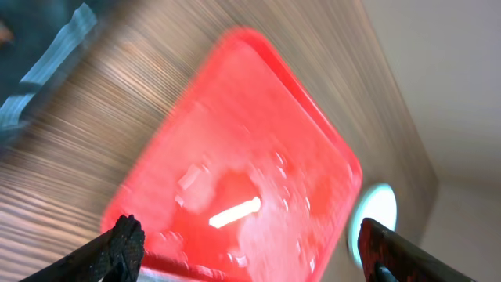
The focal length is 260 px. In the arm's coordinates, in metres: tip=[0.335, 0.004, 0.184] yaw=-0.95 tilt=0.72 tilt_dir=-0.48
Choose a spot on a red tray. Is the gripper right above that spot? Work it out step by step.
Red tray: pixel (240, 186)
Where the gripper would land: (126, 150)
Offset right in the image ≈ 0.140 m
Offset up in the image ≈ -0.064 m
Image right, in the arm's axes = (cos(yaw), sin(yaw)) = (cos(-0.95), sin(-0.95)) = (0.582, -0.813)
Image up, in the arm's axes = (-sin(yaw), cos(yaw)) = (0.813, 0.582)
Move = offset right × image right + offset up × image up = 0.140 × (0.582, -0.813) + (-0.064) × (0.813, 0.582) = (0.029, -0.151) m
Goal = tip + move = (0.335, 0.004) + (0.029, -0.151) = (0.364, -0.147) m
Distance to move = √(0.029² + (-0.151)²) = 0.154 m
Lined up (within 0.02 m)? 0.154 ≥ 0.02, so no
